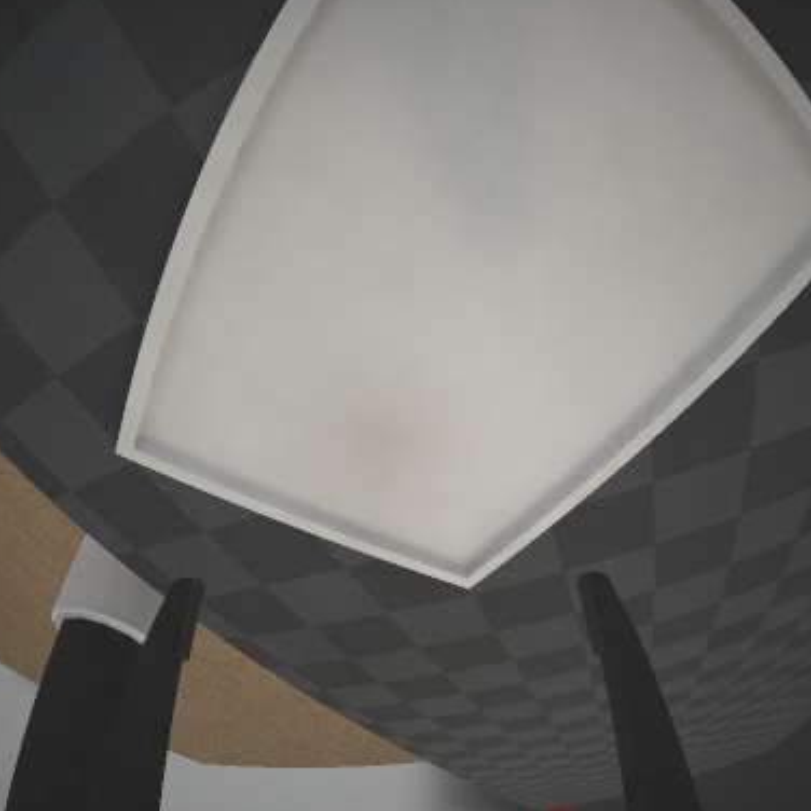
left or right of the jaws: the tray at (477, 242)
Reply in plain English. From the hand's current position, the tray is to the right.
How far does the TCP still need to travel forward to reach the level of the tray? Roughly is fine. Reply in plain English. The forward distance from the fingertips along the gripper's pointing direction to the tray is 0.08 meters.
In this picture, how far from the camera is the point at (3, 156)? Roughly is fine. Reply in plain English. Seen from the camera, the point at (3, 156) lies at a depth of 0.11 meters.
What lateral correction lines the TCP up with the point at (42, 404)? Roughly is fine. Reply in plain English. The sideways correction needed to align the end effector with the point at (42, 404) is 0.15 meters left.
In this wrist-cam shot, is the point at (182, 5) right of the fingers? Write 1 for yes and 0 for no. 0
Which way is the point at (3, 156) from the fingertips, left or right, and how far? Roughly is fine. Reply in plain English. Laterally, the point at (3, 156) lies away from the gripper tips by 0.13 meters left.
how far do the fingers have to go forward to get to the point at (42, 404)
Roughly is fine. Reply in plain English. The fingertips would draw level with the point at (42, 404) after a forward move of 0.09 meters.
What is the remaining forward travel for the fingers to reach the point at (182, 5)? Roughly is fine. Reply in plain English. Along the gripper's pointing direction, the point at (182, 5) lies ahead of the fingertips by 0.09 meters.
